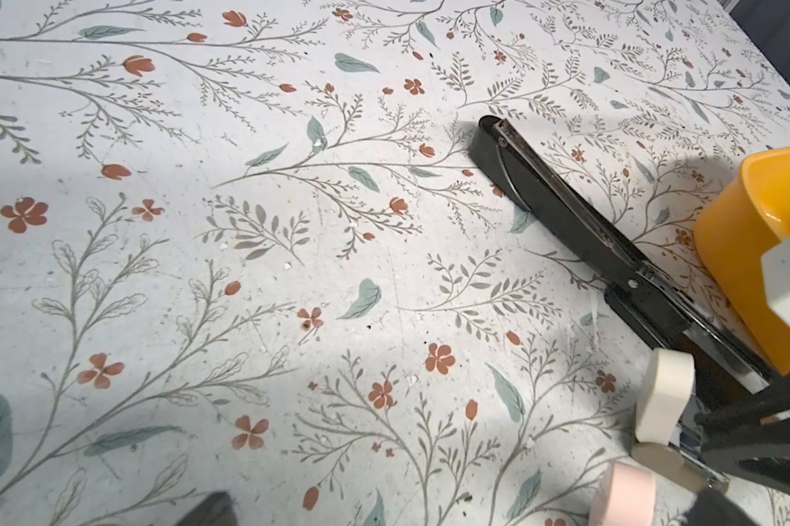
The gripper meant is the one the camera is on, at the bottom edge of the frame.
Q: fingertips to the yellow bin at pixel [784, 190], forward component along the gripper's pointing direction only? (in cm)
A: The yellow bin at pixel [784, 190] lies ahead of the gripper tips, along the gripper axis, by 32.6 cm.
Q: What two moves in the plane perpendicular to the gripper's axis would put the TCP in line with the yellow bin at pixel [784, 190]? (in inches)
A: The alignment correction needed for the yellow bin at pixel [784, 190] in gripper coordinates is 11.6 in right and 1.9 in down.
